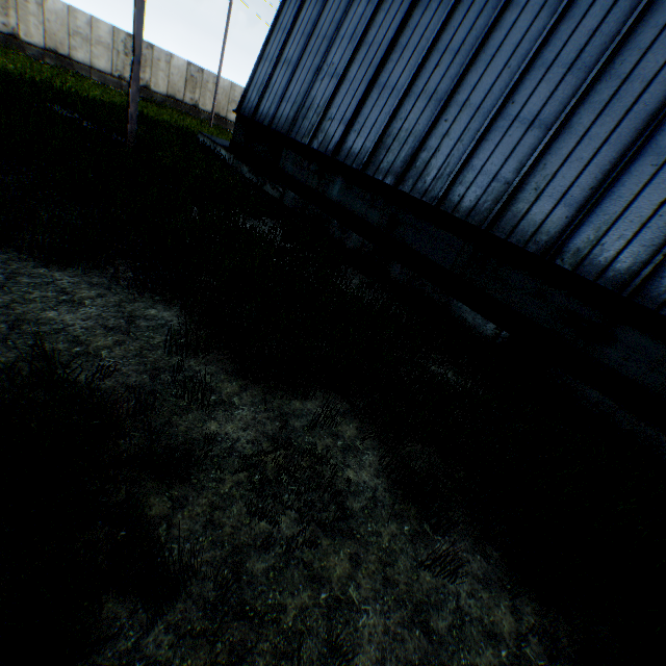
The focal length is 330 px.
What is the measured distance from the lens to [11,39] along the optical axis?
2047cm

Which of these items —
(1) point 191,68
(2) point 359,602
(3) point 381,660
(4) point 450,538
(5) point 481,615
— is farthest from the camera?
(1) point 191,68

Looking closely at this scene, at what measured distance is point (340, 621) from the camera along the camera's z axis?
2.23m

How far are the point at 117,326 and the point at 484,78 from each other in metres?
9.39

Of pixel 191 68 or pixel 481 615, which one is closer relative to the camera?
pixel 481 615

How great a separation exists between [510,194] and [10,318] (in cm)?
850

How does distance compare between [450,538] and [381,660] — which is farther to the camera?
[450,538]

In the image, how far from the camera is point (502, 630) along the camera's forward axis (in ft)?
8.42

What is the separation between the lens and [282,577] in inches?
91.6

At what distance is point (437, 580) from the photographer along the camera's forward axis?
8.89 ft

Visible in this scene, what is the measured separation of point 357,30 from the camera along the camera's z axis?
10695 millimetres

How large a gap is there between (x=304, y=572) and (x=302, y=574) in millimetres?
21

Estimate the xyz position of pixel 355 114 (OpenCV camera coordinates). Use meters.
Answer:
(0.69, -6.71, 10.25)

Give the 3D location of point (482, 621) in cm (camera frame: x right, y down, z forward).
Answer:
(115, 222, 256)

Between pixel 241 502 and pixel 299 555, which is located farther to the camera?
pixel 241 502

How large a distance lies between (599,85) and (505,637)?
8923mm

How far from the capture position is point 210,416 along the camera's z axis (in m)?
3.25

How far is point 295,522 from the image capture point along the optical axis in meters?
2.68

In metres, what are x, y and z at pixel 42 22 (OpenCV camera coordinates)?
(-18.16, -19.40, 20.80)

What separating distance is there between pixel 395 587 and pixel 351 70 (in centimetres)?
1317

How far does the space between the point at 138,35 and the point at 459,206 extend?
9367 mm

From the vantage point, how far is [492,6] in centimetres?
794

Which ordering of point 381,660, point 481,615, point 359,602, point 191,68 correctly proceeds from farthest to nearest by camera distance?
point 191,68
point 481,615
point 359,602
point 381,660
